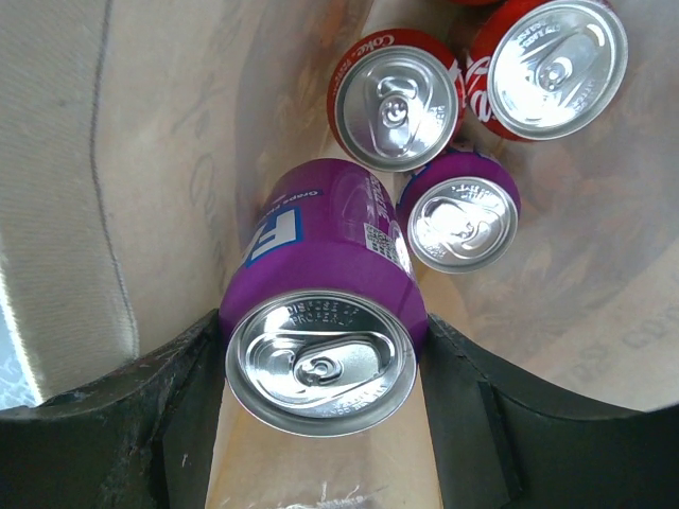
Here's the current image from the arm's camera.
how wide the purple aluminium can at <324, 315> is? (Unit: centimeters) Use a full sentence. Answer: The breadth of the purple aluminium can at <324, 315> is about 5.6 centimeters.
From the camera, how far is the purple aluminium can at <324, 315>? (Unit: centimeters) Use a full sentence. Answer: The purple aluminium can at <324, 315> lies at roughly 10.8 centimeters from the camera.
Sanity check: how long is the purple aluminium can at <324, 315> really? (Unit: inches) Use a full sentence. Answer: The overall length of the purple aluminium can at <324, 315> works out to 3.9 inches.
